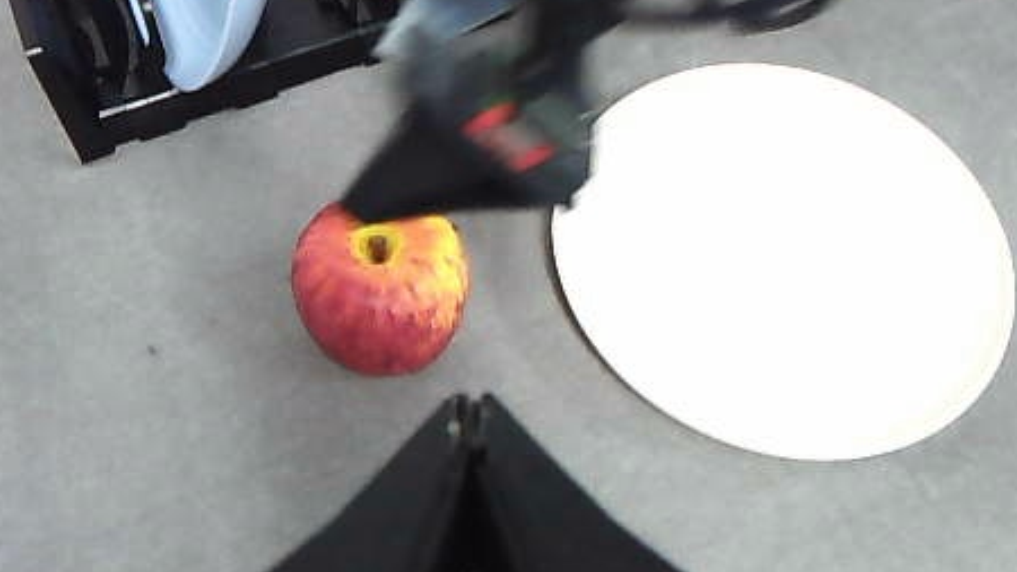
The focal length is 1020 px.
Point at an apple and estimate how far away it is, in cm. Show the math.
Pixel: (380, 290)
Edges: (291, 282), (466, 303)
Span in pixels = √((466 − 291)² + (303 − 282)²) = 176 px
Real span ≈ 7.1 cm
Depth = focal length × real span / span in pixels = 1020 × 7.1 / 176 = 41.1 cm
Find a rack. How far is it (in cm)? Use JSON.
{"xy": [73, 62], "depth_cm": 48.8}
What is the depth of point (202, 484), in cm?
42.3
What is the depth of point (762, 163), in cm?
50.5
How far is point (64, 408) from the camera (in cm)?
44.0
